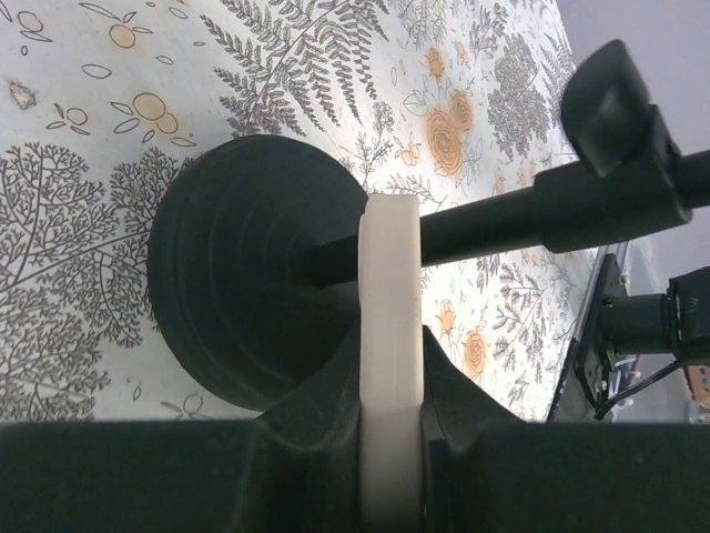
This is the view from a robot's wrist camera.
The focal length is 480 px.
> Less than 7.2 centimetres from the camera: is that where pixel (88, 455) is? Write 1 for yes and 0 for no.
1
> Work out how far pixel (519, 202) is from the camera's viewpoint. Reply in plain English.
It's roughly 12 centimetres from the lens.
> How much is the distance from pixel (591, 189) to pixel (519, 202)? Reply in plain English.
approx 2 centimetres
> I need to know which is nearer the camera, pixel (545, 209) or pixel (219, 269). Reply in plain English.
It looks like pixel (545, 209) is nearer.
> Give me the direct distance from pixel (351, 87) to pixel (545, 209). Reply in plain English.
It comes to 17 centimetres.
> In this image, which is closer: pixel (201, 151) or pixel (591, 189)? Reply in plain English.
I'd say pixel (591, 189).
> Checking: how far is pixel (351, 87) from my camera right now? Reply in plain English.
Estimated at 26 centimetres.
